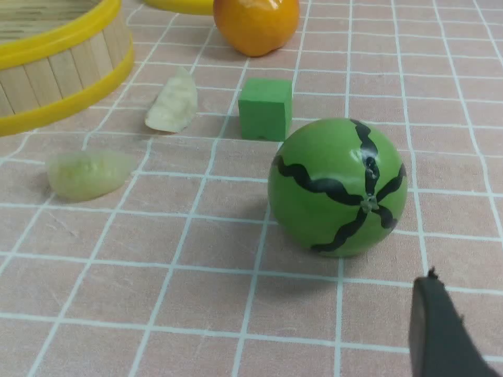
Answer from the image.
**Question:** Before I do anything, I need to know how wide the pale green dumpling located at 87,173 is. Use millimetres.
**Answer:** roughly 31 millimetres

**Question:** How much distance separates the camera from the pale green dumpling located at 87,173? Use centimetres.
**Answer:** The depth is 30.9 centimetres.

